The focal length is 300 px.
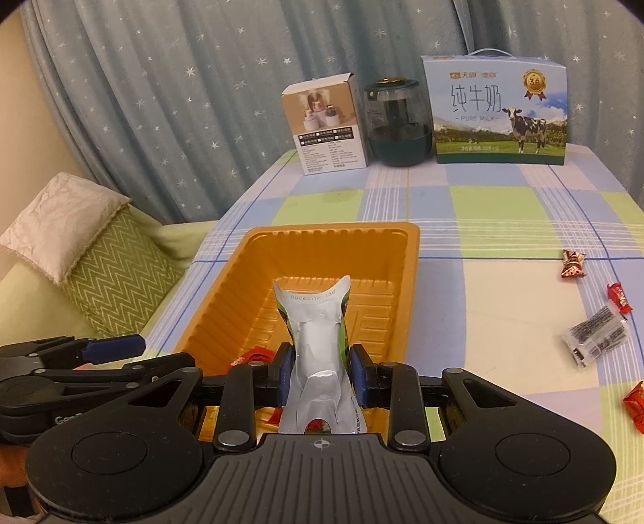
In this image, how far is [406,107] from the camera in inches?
17.92

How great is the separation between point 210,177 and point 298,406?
1.097m

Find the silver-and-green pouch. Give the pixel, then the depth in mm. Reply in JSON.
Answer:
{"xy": [316, 322], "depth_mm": 143}

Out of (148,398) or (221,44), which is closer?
(148,398)

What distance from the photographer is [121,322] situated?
881 millimetres

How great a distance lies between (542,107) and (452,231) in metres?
0.323

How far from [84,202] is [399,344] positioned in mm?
1112

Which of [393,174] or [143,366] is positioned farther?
[393,174]

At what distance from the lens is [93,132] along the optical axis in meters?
0.874

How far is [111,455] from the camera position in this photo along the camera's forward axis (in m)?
0.042

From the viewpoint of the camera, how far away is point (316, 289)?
368mm

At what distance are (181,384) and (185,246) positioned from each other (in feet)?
3.581

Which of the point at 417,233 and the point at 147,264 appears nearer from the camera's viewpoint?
the point at 417,233

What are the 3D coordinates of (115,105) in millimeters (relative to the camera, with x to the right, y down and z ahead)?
(-824, -696, 847)

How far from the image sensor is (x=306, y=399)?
115mm

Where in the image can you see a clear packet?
(595,334)

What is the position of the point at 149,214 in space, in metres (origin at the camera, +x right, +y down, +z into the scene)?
(-0.779, -0.293, 1.186)

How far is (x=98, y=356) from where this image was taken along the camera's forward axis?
0.579 ft

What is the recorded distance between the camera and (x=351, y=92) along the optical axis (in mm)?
470
